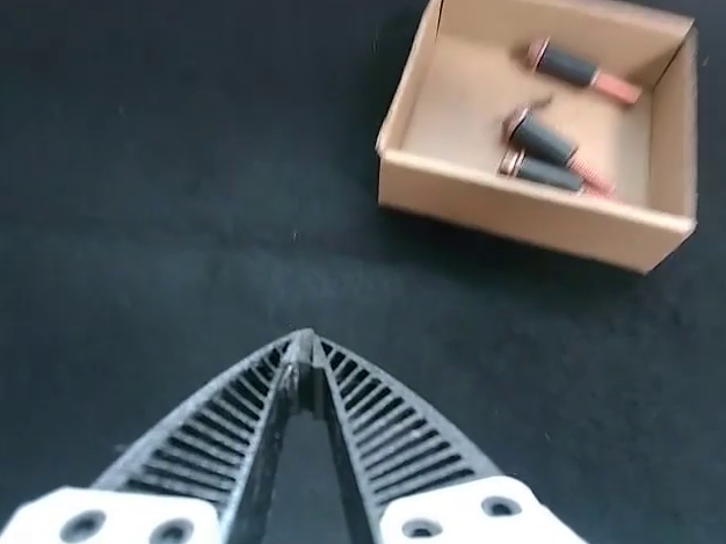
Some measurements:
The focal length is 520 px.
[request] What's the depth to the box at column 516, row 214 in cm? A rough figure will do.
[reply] 27
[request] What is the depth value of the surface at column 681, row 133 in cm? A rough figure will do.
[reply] 29
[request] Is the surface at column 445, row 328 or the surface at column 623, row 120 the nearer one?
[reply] surface at column 445, row 328
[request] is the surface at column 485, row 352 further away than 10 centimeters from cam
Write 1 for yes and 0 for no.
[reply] 1
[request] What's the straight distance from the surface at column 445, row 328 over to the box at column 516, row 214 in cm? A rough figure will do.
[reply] 7
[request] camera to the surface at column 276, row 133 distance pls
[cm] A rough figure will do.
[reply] 31
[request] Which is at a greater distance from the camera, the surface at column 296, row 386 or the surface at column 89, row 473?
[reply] surface at column 89, row 473
